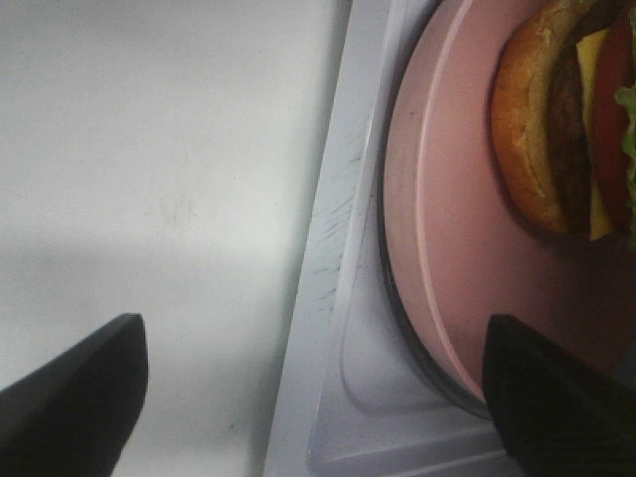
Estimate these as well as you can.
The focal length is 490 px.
Query: Which way — left or right — should the gripper slide to avoid the burger at pixel (x=563, y=89)?
Result: Left.
Query: On which side of the gripper does the pink plate at pixel (x=469, y=260) appear in the picture, right or left?
Result: Right.
Query: gripper goes 20 centimetres forward, fingertips past the burger at pixel (x=563, y=89)?
Result: Yep.
Query: Image-space vertical direction of the burger at pixel (x=563, y=89) relative to the pink plate at pixel (x=469, y=260): up or down?
Result: Up.
